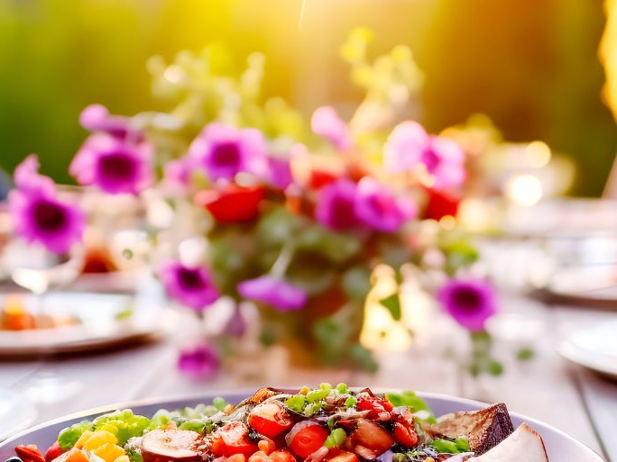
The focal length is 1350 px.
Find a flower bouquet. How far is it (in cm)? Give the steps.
Pixel: (295, 213)
Edge pixels: (28, 162), (492, 287)
Span in pixels = sqrt((492 - 28)^2 + (287 - 162)^2) = 481 px
Real span ≈ 38.0 cm
Distance = focal length * real span / span in pixels = 1350 * 38.0 / 481 = 106.7 cm
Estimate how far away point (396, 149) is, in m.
1.07
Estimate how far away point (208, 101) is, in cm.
110.7
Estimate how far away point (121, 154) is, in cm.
108.0
